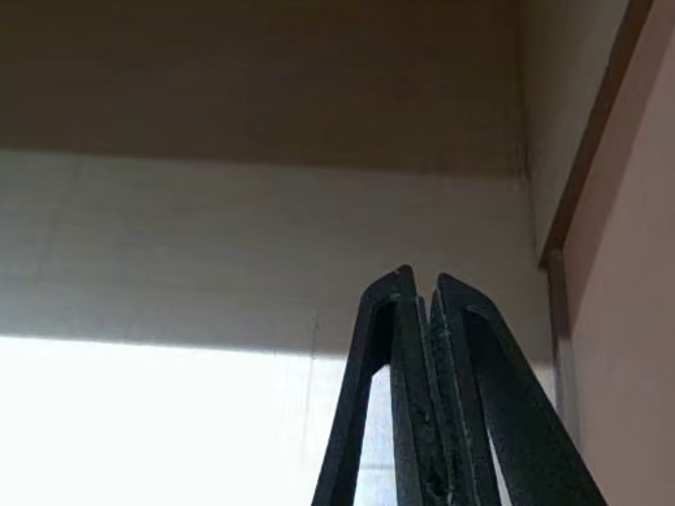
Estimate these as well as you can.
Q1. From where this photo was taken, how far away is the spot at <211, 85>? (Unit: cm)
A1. 110.9 centimetres

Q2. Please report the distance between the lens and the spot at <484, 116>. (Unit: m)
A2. 1.082 metres

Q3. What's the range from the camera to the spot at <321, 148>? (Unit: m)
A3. 1.044 metres

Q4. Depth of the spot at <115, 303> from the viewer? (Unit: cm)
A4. 90.4 centimetres

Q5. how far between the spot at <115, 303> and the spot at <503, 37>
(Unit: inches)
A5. 25.2 inches

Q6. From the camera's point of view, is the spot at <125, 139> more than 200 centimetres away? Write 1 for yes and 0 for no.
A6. 0

